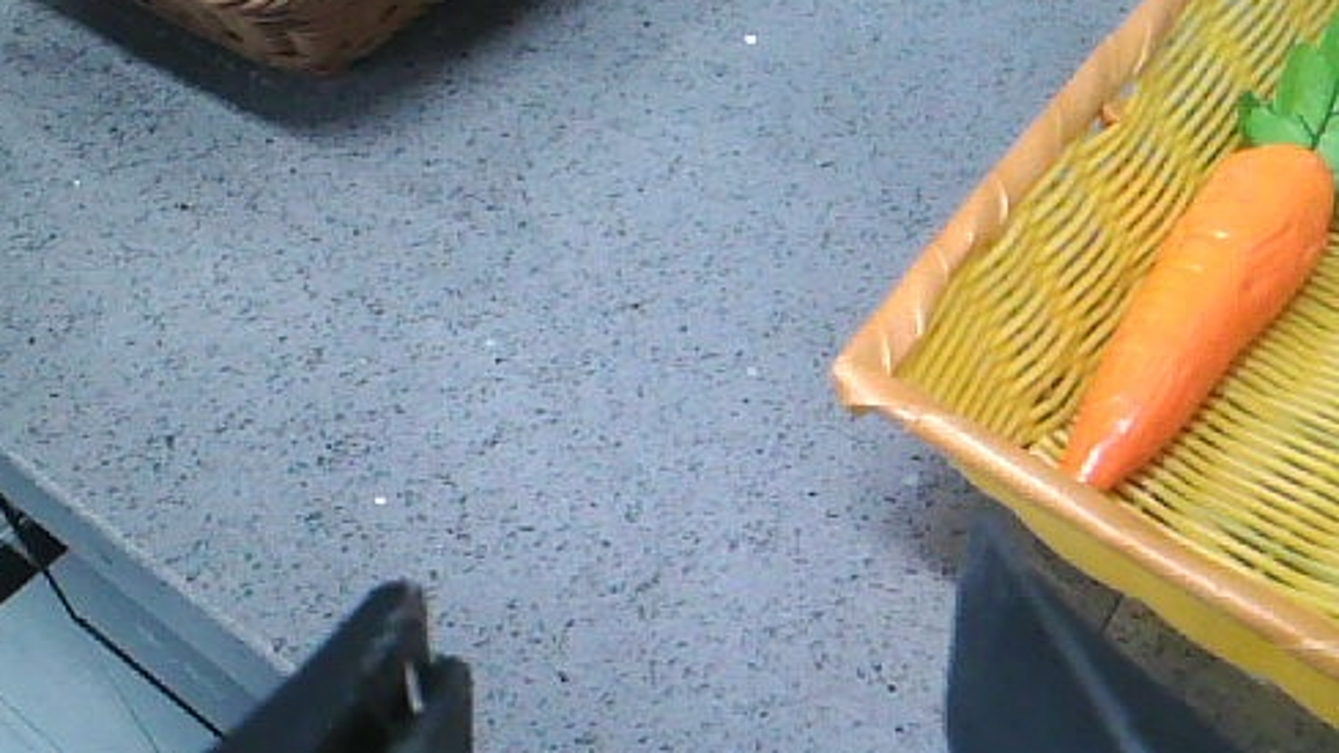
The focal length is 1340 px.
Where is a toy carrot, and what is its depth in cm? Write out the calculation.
Pixel: (1250, 236)
Edges: (1190, 209), (1304, 279)
Size in pixels = √((1304 − 1190)² + (279 − 209)²) = 134 px
Physical size ≈ 3.6 cm
Depth = focal length × physical size ÷ size in pixels = 1340 × 3.6 ÷ 134 = 36.0 cm
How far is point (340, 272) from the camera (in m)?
0.434
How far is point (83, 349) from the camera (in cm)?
41.2
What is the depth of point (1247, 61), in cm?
44.7
